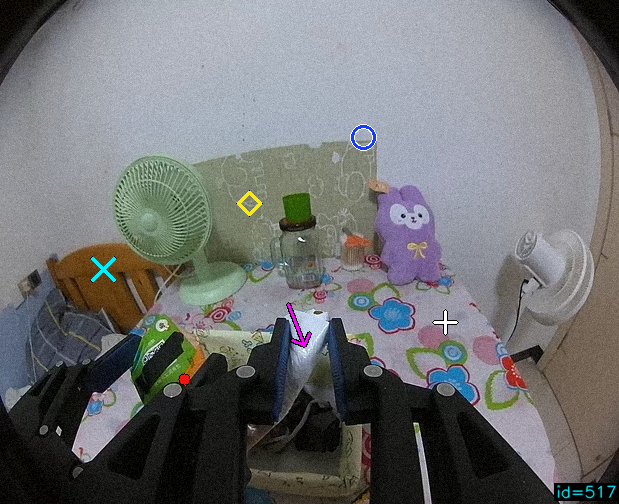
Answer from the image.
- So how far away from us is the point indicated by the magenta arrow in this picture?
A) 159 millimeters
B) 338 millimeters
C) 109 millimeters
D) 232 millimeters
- C)
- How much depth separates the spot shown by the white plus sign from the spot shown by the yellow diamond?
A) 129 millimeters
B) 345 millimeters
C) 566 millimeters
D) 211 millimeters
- D)
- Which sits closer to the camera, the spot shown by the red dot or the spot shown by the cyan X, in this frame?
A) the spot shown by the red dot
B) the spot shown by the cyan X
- A)
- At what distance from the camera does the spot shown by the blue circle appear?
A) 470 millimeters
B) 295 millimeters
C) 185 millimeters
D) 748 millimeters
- A)
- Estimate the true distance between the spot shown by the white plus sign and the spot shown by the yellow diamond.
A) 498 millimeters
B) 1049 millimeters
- A)
